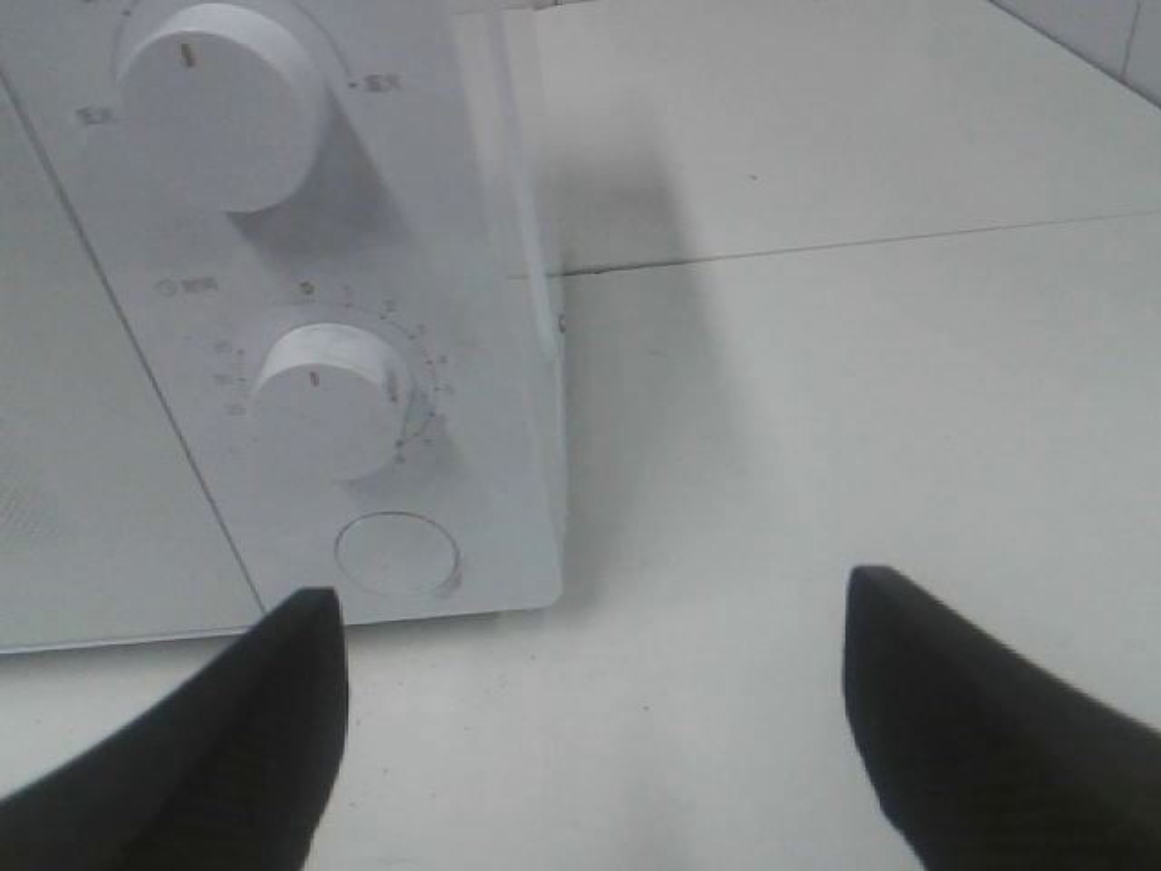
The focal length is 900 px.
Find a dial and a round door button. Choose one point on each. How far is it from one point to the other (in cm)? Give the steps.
Dial: at (227, 107), depth ≈ 17.8 cm
Round door button: at (389, 552), depth ≈ 26.8 cm
Offset in the image plane ≈ 10.3 cm
Depth offset = 26.8 − 17.8 = 9.0 cm
Straight-line distance = √(offset in the image plane² + depth offset²) = √(10.3² + 9.0²) = 13.7 cm
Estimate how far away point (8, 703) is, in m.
0.291
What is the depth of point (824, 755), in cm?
25.9
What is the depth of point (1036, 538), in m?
0.322
